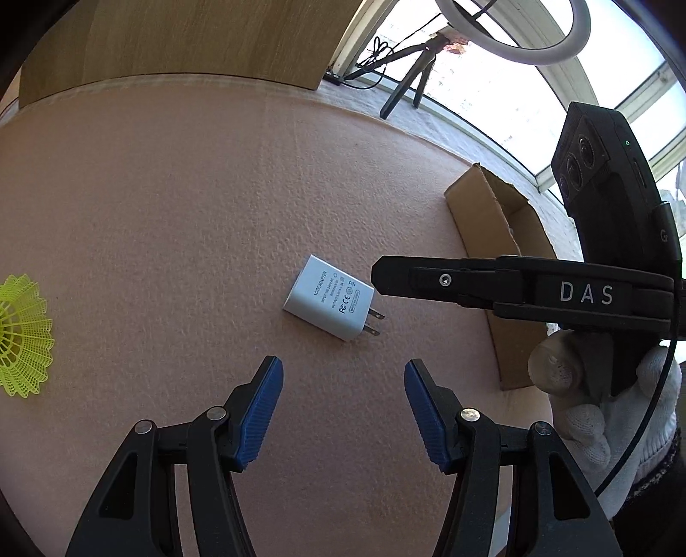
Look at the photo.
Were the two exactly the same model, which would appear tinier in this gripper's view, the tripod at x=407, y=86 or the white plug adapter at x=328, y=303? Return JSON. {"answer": "the tripod"}
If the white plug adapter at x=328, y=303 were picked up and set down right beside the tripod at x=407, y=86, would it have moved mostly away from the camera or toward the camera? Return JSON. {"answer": "away from the camera"}
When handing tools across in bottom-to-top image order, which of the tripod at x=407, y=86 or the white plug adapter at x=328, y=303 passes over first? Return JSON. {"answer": "the white plug adapter"}
